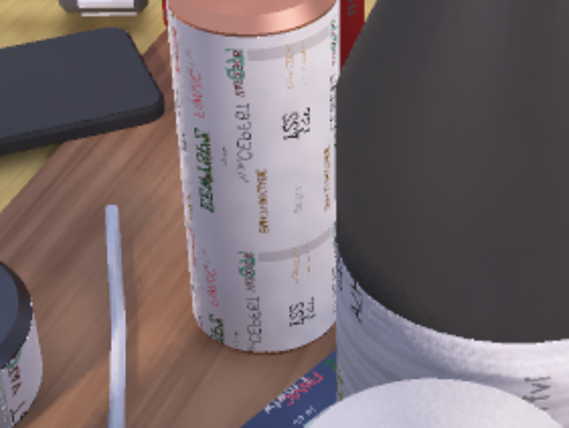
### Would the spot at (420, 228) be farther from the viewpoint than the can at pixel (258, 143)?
no

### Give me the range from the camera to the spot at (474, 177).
30.0 cm

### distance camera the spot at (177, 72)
48.8 cm

